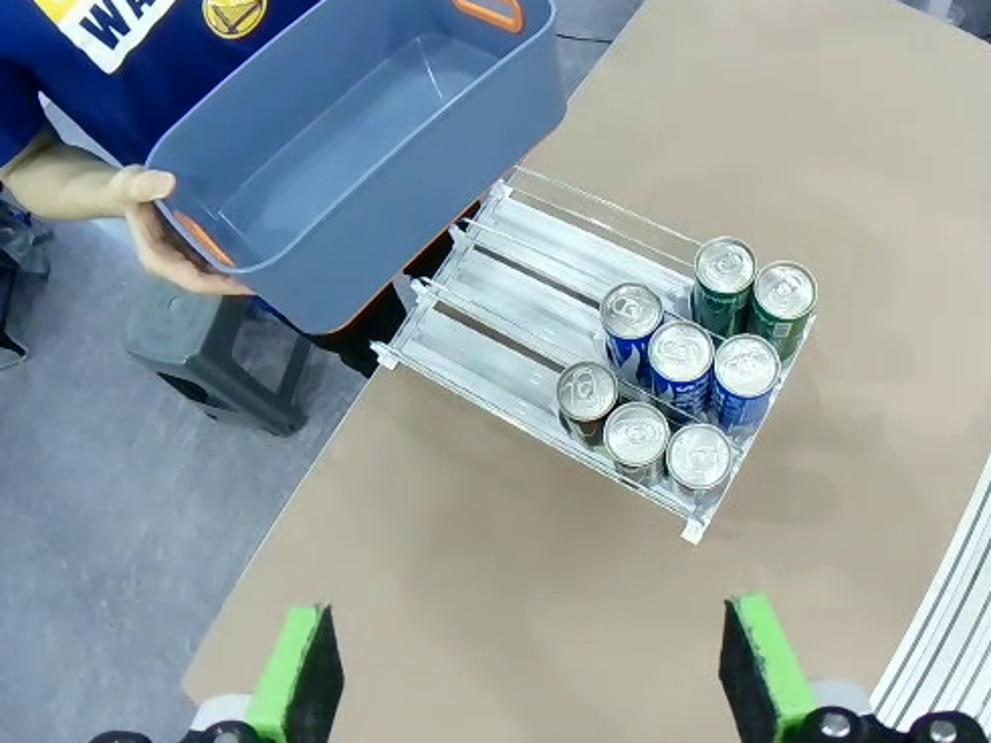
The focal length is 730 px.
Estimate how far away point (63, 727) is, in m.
1.593
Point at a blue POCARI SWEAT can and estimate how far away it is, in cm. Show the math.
Pixel: (745, 366)
Edge pixels: (713, 384), (776, 384)
Size in the image = 776 - 713 = 63 px
Actual size ~ 5.0 cm
Distance from the camera = focal length * actual size / size in the image = 730 * 5.0 / 63 = 57.9 cm
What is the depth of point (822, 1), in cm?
81.0
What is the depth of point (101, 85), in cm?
51.4
